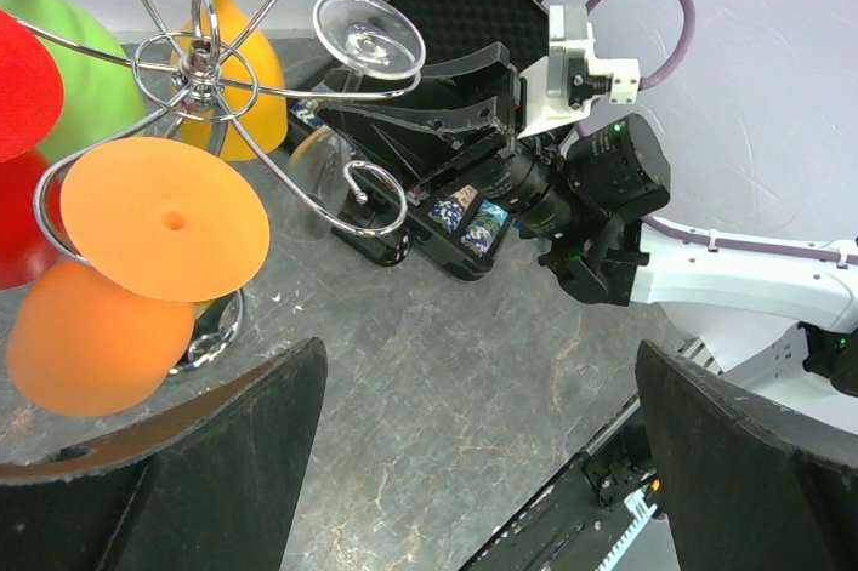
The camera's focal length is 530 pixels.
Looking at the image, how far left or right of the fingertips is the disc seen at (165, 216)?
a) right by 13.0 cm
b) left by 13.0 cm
b
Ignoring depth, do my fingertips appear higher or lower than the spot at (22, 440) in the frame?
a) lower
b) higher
b
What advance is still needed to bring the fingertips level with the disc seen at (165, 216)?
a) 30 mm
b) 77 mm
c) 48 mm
b
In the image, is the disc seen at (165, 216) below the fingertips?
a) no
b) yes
a
